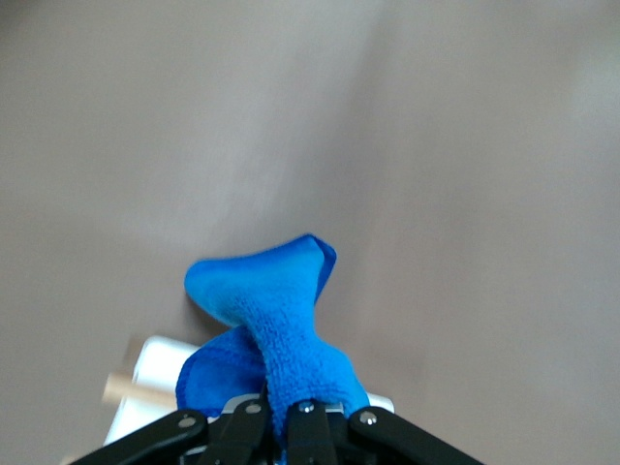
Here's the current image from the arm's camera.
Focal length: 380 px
1. please estimate depth for the point at (207, 64)
41.7 centimeters
2. Find the depth of the point at (369, 91).
46.6 centimeters
3. Report the depth value at the point at (517, 50).
56.1 centimeters
4. Of the two, the point at (227, 28) and the point at (489, 86), which is closest to the camera?
The point at (227, 28)
5. How far apart are the point at (185, 150) and the point at (227, 28) in real space, point to point?
16.8 centimeters
6. The point at (508, 63): less than 40 centimeters from camera? Return a boolean.
False
